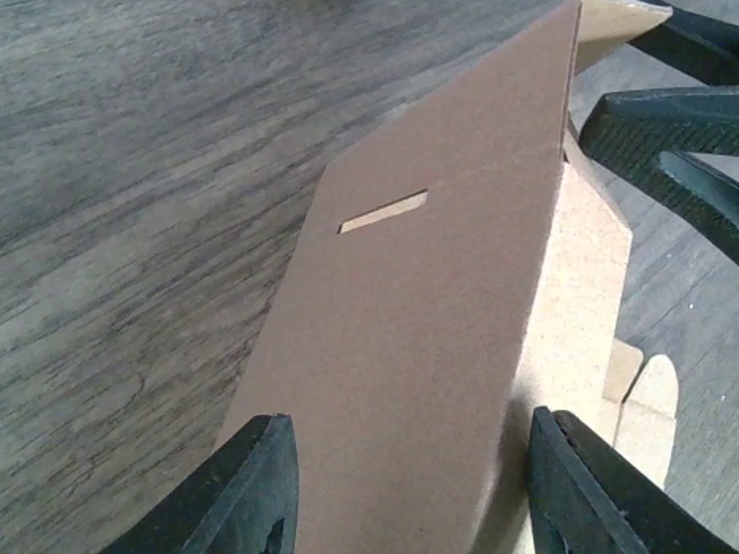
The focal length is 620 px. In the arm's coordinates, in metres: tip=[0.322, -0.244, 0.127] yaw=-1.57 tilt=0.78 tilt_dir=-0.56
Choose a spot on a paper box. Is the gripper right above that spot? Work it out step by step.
Paper box: at (445, 303)
Spot straight below the gripper: (354, 434)
Error right in the picture ≈ 0.014 m
Error up in the picture ≈ 0.024 m
Picture right, in the arm's axes = (cos(yaw), sin(yaw)) = (cos(-1.57), sin(-1.57)) = (0.001, -1.000)
Picture up, in the arm's axes = (-sin(yaw), cos(yaw)) = (1.000, 0.001)
Move = error right * picture right + error up * picture up = 0.014 * (0.001, -1.000) + 0.024 * (1.000, 0.001) = (0.024, -0.014) m
Goal = tip + move = (0.322, -0.244) + (0.024, -0.014) = (0.346, -0.258) m
Distance to move = sqrt(0.024^2 + (-0.014)^2) = 0.028 m
Lined up (within 0.02 m)? 0.028 >= 0.02, so no
